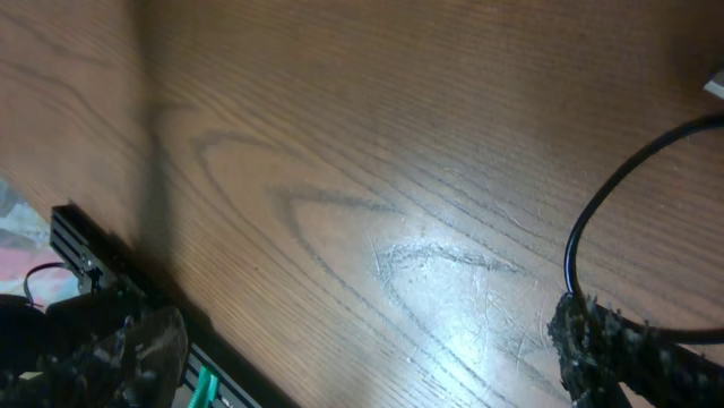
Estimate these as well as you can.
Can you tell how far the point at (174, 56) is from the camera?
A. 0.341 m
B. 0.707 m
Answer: A. 0.341 m
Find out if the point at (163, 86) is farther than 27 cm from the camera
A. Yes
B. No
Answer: A. Yes
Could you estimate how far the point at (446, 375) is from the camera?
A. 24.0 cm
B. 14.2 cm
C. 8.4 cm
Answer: A. 24.0 cm
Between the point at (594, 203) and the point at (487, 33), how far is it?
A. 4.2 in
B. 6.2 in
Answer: A. 4.2 in
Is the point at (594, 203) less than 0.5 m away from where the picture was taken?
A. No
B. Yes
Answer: B. Yes
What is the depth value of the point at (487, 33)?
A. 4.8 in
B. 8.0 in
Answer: B. 8.0 in
